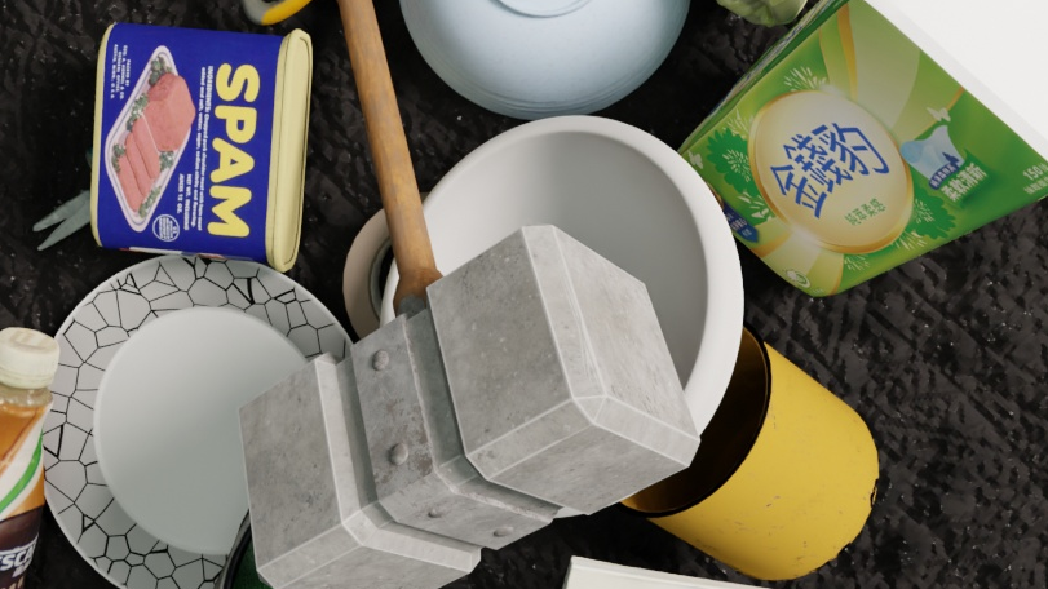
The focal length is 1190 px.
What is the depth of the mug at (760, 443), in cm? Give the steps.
Edge pixels: (827, 389), (709, 556)
True size ≈ 9.6 cm
Apparent size = sqrt((827 - 709)^2 + (556 - 389)^2) = 204 px
Distance = focal length * true size / apparent size = 1190 * 9.6 / 204 = 56.0 cm
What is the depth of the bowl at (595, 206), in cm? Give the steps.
Edge pixels: (433, 187), (732, 377)
True size ≈ 15.9 cm
Apparent size = sqrt((732 - 433)^2 + (377 - 187)^2) = 354 px
Distance = focal length * true size / apparent size = 1190 * 15.9 / 354 = 53.4 cm
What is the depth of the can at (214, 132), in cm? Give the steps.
Edge pixels: (202, 29), (202, 254)
True size ≈ 11.0 cm
Apparent size = 254 - 29 = 225 px
Distance = focal length * true size / apparent size = 1190 * 11.0 / 225 = 58.2 cm
